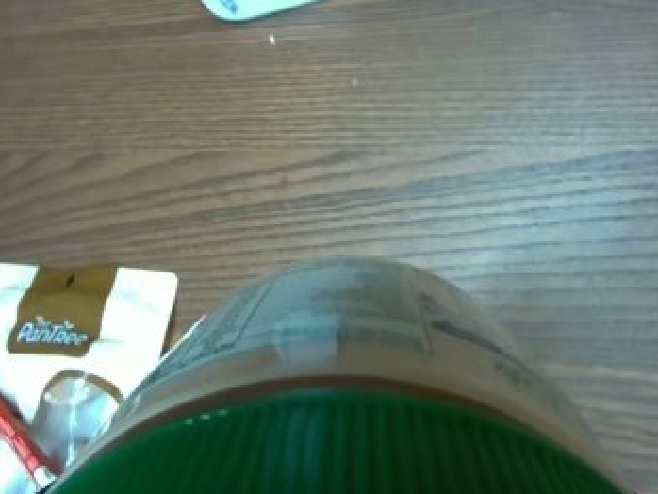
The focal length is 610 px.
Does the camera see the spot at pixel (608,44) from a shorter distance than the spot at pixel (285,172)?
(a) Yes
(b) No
(a) Yes
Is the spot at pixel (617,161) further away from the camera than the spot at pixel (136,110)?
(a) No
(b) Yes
(a) No
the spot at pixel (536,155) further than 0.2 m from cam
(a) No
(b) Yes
(b) Yes
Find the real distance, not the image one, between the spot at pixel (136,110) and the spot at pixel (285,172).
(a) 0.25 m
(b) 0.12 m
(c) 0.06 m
(b) 0.12 m
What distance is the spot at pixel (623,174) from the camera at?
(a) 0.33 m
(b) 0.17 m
(a) 0.33 m
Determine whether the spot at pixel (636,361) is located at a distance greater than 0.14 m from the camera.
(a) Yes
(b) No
(a) Yes
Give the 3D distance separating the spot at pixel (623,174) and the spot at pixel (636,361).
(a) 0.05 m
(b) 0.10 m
(b) 0.10 m
